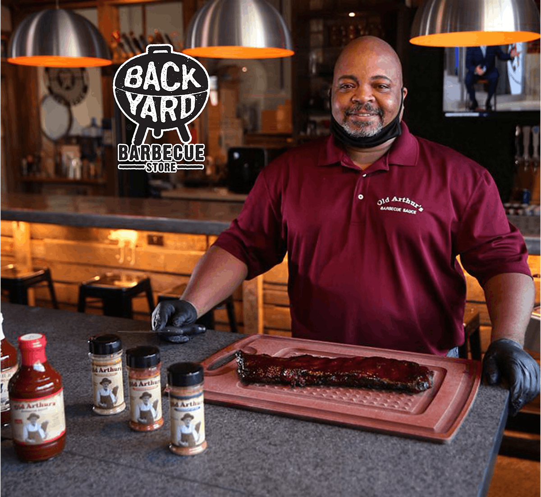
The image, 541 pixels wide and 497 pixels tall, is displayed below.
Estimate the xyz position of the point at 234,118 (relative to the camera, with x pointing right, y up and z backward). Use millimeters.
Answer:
(-379, 1371, -7027)

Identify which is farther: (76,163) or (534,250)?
(76,163)

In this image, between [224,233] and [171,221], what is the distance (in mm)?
1422

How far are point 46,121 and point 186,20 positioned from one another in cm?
233

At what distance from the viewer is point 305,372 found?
1.50 meters

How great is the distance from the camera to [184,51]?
252 centimetres

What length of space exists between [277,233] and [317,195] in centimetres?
24

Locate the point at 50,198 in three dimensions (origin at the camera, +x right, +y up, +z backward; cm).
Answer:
(-157, 35, -473)

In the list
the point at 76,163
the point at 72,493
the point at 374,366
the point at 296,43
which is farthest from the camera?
the point at 76,163

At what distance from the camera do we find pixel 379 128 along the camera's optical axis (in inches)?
82.2

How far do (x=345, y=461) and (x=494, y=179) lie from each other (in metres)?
4.74

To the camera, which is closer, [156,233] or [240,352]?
[240,352]

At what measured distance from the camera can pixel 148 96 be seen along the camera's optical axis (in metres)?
2.12

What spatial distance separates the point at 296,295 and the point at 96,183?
5.58 metres

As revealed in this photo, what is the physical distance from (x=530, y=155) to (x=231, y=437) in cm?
466

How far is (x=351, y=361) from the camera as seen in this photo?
154 centimetres

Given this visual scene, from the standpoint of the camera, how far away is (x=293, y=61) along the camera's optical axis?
591cm

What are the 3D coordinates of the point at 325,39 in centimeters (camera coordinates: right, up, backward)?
(49, 185, -588)

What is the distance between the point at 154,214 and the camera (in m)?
3.82

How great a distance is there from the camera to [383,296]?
6.64ft

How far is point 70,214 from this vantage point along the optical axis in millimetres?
3938

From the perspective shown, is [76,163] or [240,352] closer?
[240,352]

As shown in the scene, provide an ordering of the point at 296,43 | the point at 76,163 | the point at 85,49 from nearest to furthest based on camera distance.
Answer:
the point at 85,49 → the point at 296,43 → the point at 76,163
